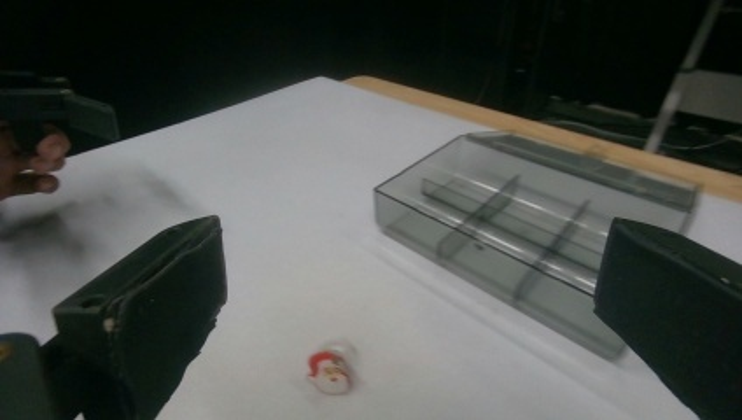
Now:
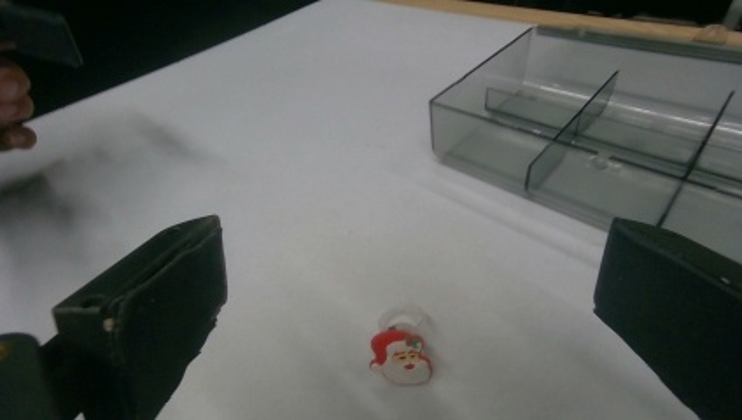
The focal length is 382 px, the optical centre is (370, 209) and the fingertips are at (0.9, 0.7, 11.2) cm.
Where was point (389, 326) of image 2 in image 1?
[323, 350]
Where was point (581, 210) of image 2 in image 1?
[476, 278]
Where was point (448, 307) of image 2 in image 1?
[370, 341]
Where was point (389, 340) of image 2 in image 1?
[320, 358]
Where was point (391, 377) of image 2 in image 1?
[320, 387]
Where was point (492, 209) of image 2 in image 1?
[415, 272]
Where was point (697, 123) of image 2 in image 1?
[566, 218]
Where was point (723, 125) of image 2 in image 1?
[581, 221]
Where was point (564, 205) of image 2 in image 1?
[465, 273]
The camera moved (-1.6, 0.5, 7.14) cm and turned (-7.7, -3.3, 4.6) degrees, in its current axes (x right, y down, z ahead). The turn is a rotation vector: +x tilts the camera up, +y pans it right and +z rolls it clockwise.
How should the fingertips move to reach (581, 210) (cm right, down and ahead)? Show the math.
Same point in image 1: (476, 278)
Lens distortion: small
Without the rotation = (476, 278) rotated by (7.7, 3.3, -4.6) degrees = (502, 217)
Disparity in x = 502 - 581 = -79 px
Pixels from centre = 502 - 370 = 132 px
Depth = (focal length * move right - pixels from centre * move ahead) / disparity = (382 * (-1.6) - 132 * 7.14) / (-79) = (-611.2 - 942.48) / (-79) = -1553.68 / (-79) = 19.7 cm
Right of the camera = (x - centre x) * depth / focal length = (581 - 370) * 19.7 / 382 = 10.9 cm
Down from the camera = (y - centre y) * depth / focal length = (210 - 209) * 19.7 / 382 = 0.1 cm
Offset = (right, down, depth) - fingertips = (10.9, 0.1, 19.7) - (0.9, 0.7, 11.2) = (10.0, -0.6, 8.5) cm
Would closing now pinch that exact spot? no
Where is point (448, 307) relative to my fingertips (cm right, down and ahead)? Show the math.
Same point in image 1: (370, 341)
Lens distortion: small
Without the rotation = (370, 341) rotated by (7.7, 3.3, -4.6) degrees = (400, 285)
Disparity in x = 400 - 448 = -48 px
Pixels from centre = 400 - 370 = 30 px
Depth = (focal length * move right - pixels from centre * move ahead) / disparity = (382 * (-1.6) - 30 * 7.14) / (-48) = (-611.2 - 214.2) / (-48) = -825.4 / (-48) = 17.2 cm
Right of the camera = (x - centre x) * depth / focal length = (448 - 370) * 17.2 / 382 = 3.5 cm
Down from the camera = (y - centre y) * depth / focal length = (307 - 209) * 17.2 / 382 = 4.4 cm
Offset = (right, down, depth) - fingertips = (3.5, 4.4, 17.2) - (0.9, 0.7, 11.2) = (2.6, 3.7, 6.0) cm
Would closing now pinch that exact spot? no
